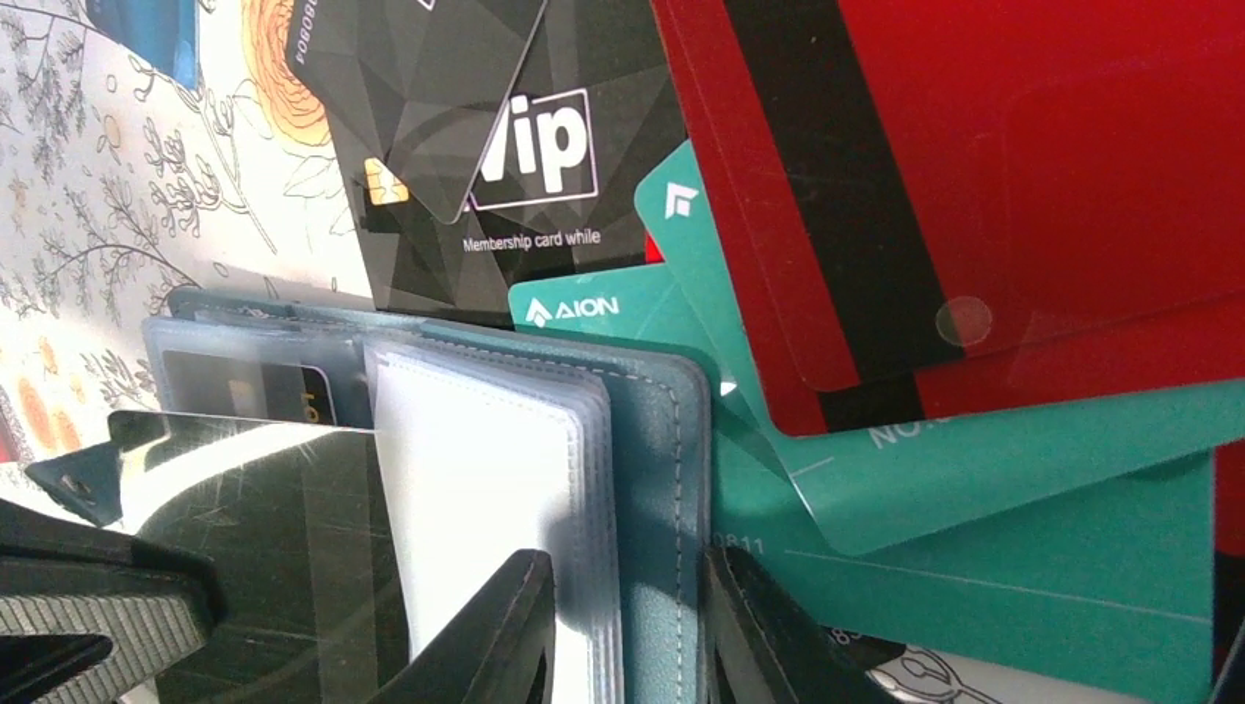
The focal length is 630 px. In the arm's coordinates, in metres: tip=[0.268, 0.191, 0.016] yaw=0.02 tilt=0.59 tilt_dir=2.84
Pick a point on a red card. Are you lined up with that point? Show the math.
Red card: at (966, 231)
Spot straight below the gripper: (638, 581)
Gap right in the picture ≈ 0.038 m
Gap up in the picture ≈ 0.053 m
Picture right, in the arm's axes = (cos(yaw), sin(yaw)) = (cos(0.02), sin(0.02)) = (1.000, 0.020)
Picture up, in the arm's axes = (-sin(yaw), cos(yaw)) = (-0.020, 1.000)
Move = gap right × picture right + gap up × picture up = 0.038 × (1.000, 0.020) + 0.053 × (-0.020, 1.000) = (0.037, 0.054) m
Target = tip + move = (0.268, 0.191) + (0.037, 0.054) = (0.305, 0.245) m
Length of the move = √(0.037² + 0.054²) = 0.065 m
Lined up (within 0.02 m)? 0.065 ≥ 0.02, so no
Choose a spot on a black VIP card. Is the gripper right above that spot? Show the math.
Black VIP card: at (222, 387)
Spot straight below the gripper: (638, 581)
Gap right in the picture ≈ -0.110 m
Gap up in the picture ≈ 0.015 m
Picture right, in the arm's axes = (cos(yaw), sin(yaw)) = (cos(0.02), sin(0.02)) = (1.000, 0.020)
Picture up, in the arm's axes = (-sin(yaw), cos(yaw)) = (-0.020, 1.000)
Move = gap right × picture right + gap up × picture up = -0.110 × (1.000, 0.020) + 0.015 × (-0.020, 1.000) = (-0.110, 0.013) m
Target = tip + move = (0.268, 0.191) + (-0.110, 0.013) = (0.158, 0.204) m
Length of the move = √((-0.110)² + 0.013²) = 0.111 m
Lined up (within 0.02 m)? 0.111 ≥ 0.02, so no
